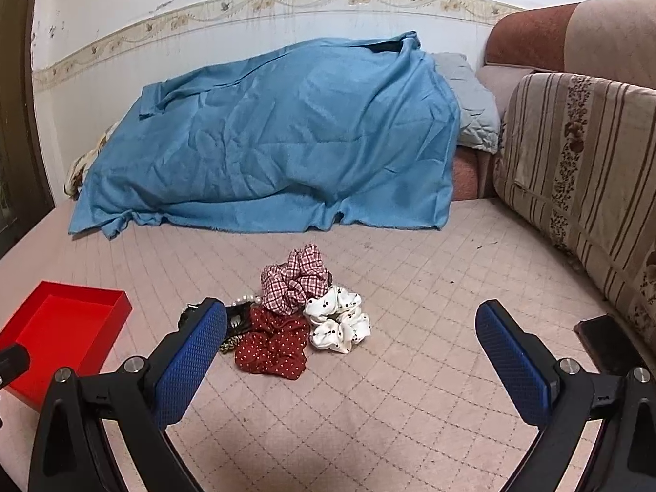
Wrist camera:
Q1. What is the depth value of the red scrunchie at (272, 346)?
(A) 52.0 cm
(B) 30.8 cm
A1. B

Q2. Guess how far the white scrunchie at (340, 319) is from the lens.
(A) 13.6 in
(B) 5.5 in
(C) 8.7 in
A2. A

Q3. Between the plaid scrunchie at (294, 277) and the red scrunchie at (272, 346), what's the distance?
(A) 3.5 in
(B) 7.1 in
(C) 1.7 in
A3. A

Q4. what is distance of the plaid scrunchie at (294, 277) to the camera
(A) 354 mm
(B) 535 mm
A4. A

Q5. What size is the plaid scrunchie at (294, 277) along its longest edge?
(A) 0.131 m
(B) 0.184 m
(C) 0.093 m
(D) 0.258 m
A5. C

